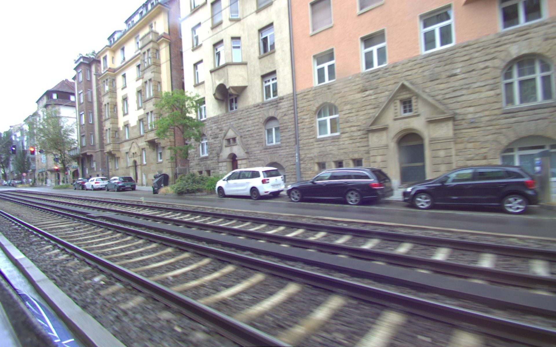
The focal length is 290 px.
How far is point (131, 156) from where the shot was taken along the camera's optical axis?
3551 centimetres

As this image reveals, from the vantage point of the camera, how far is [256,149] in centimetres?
2167

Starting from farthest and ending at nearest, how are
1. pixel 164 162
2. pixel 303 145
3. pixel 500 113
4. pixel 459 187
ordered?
pixel 164 162
pixel 303 145
pixel 500 113
pixel 459 187

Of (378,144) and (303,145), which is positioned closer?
(378,144)

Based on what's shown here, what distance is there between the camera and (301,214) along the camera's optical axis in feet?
28.1

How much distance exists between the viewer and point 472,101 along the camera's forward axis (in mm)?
12765

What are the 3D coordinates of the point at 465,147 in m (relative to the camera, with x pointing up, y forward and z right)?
(1.10, 13.04, 8.65)

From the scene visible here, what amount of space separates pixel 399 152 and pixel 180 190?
13.8 meters

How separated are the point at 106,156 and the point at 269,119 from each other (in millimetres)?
33355

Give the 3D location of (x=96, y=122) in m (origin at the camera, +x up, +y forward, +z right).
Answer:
(7.31, 43.38, -26.61)

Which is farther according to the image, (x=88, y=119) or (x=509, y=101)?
(x=88, y=119)

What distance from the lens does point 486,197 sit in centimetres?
898

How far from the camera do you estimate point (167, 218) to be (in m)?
9.15

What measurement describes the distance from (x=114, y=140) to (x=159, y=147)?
35.2 feet

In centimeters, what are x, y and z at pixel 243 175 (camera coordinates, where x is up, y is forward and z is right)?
(-17, 1576, -166)

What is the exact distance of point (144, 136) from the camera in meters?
31.5

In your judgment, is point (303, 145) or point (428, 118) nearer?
point (428, 118)

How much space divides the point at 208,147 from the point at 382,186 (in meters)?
17.5

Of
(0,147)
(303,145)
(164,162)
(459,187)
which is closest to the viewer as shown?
(459,187)

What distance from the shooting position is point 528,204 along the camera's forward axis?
8.25m

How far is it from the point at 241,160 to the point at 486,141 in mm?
15338

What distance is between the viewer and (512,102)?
12137 millimetres

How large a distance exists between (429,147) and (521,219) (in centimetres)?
626
